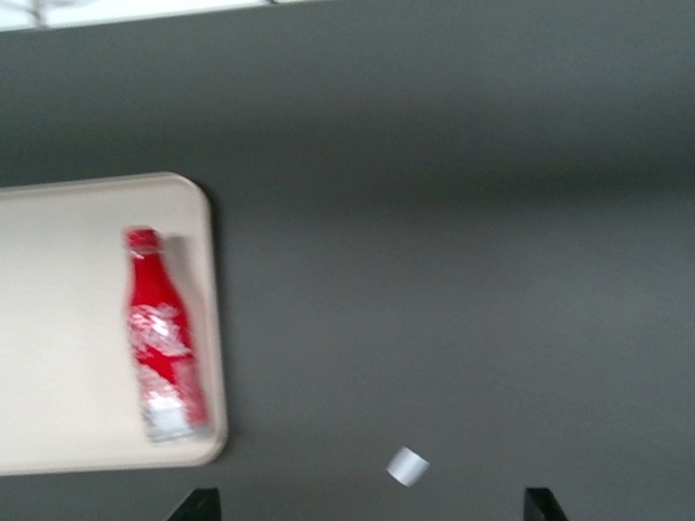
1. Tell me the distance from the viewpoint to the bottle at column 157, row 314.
The bottle at column 157, row 314 has a depth from the camera of 45.6 cm.
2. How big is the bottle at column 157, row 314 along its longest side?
The real-world length of the bottle at column 157, row 314 comes to approximately 19.4 cm.
